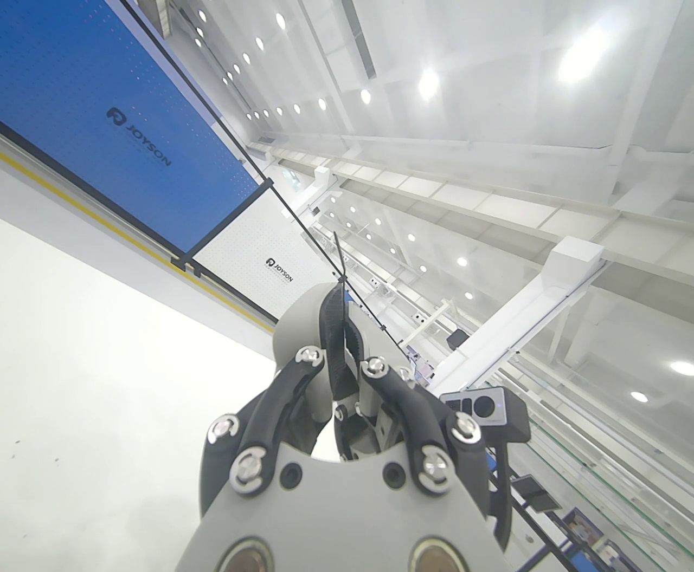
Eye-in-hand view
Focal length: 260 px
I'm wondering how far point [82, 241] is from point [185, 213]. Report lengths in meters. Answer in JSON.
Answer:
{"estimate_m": 0.730}
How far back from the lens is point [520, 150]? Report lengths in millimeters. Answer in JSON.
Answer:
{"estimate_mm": 2941}
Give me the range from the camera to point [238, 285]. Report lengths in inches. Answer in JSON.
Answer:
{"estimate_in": 98.6}
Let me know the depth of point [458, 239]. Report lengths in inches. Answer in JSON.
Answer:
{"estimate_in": 169.0}
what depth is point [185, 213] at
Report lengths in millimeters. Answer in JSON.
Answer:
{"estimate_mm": 1969}
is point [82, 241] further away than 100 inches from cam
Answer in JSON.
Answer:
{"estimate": false}
